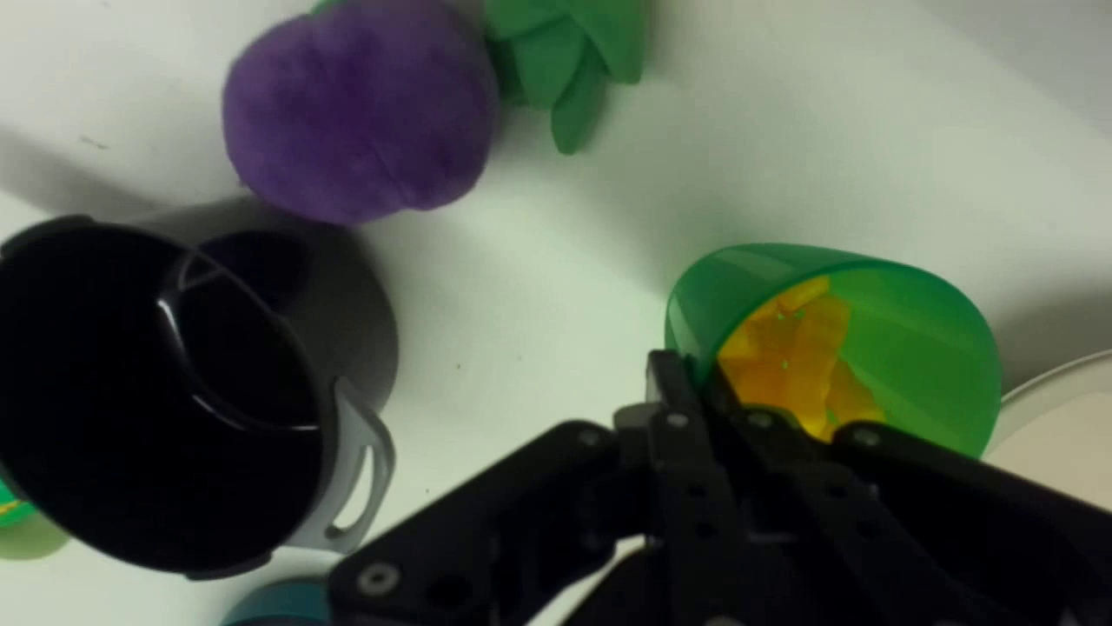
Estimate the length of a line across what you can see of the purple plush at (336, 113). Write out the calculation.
Real span ≈ 8.3 cm
Edge pixels: (224, 135), (496, 84)
Span in the image = √((496 - 224)² + (135 - 84)²) = 277 px
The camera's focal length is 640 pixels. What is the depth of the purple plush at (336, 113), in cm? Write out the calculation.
Distance from the camera = focal length × real span / span in the image = 640 × 8.3 / 277 = 19.2 cm
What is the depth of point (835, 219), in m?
0.241
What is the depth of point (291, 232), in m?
0.228
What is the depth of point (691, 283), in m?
0.203
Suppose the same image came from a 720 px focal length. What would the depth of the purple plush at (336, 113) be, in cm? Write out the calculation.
Distance from the camera = focal length × real span / span in the image = 720 × 8.3 / 277 = 21.6 cm
